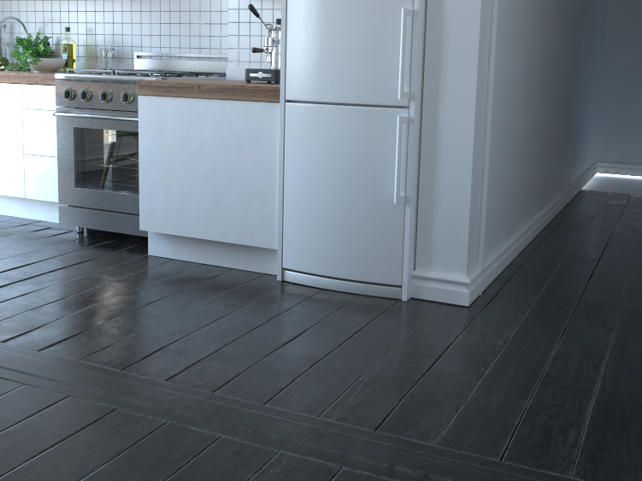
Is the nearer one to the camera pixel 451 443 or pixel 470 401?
pixel 451 443

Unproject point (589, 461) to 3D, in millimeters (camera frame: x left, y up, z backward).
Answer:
(-683, -560, -1935)

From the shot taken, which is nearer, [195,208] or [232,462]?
[232,462]

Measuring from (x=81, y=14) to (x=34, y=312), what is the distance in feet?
8.13

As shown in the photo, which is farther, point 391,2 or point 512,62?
point 512,62

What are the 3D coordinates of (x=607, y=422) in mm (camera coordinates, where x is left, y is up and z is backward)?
(-810, -513, -2141)

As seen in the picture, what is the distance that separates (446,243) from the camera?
3142mm

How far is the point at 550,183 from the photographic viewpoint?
4883 mm

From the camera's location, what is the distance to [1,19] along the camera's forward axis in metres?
5.04

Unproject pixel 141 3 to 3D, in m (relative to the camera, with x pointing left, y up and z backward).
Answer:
(1.09, 1.44, -4.52)

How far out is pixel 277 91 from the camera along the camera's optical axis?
3274 mm

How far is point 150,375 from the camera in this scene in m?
2.42

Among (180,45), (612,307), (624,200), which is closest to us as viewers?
(612,307)

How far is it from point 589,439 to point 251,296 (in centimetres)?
158

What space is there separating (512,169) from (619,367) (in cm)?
146

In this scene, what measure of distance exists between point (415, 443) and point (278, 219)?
1.58m

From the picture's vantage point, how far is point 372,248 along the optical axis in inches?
126

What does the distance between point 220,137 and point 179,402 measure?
155 centimetres

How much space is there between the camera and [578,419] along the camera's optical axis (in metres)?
2.16

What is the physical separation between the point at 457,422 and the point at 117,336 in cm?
127

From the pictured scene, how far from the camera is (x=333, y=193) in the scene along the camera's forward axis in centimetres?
322

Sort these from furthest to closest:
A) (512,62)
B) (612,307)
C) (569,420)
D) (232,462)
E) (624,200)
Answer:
(624,200) → (512,62) → (612,307) → (569,420) → (232,462)

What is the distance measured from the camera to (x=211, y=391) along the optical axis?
2310 mm
